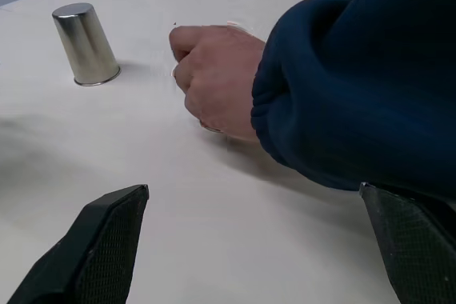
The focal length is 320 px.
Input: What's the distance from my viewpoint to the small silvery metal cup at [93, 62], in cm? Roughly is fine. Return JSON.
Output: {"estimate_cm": 36}
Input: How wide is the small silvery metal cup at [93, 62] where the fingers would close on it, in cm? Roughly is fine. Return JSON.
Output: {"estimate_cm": 5}
